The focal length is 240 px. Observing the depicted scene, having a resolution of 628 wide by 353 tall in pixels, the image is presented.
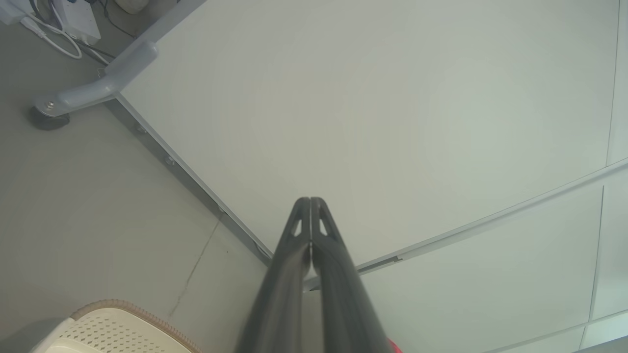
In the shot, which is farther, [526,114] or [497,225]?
[497,225]

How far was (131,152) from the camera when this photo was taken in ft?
2.159

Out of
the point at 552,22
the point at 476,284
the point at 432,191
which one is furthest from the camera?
the point at 476,284

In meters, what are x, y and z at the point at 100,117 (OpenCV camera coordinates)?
(-0.572, -0.186, 0.613)

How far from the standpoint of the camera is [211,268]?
0.735 m

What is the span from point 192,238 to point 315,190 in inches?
15.93

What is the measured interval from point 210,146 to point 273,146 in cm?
18.1

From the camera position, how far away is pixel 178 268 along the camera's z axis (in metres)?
0.632

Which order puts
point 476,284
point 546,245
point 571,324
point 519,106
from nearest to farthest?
point 519,106
point 546,245
point 476,284
point 571,324

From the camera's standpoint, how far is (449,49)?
55.6 cm

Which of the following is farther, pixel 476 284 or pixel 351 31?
pixel 476 284

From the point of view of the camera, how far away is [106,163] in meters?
0.578

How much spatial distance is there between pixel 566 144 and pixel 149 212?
3.973 feet

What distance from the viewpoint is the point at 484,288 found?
3.421 feet

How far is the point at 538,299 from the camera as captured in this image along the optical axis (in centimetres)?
109.5

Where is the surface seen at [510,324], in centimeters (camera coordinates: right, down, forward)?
(103.7, 72.9, 121.4)

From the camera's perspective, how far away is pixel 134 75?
578 mm

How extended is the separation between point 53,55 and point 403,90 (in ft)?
2.946

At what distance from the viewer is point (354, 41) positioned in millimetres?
551

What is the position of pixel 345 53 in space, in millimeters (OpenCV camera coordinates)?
(72, -317, 564)

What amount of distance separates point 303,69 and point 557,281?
139.8 centimetres

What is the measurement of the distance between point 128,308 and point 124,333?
0.081 meters

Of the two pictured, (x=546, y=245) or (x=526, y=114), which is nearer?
(x=526, y=114)
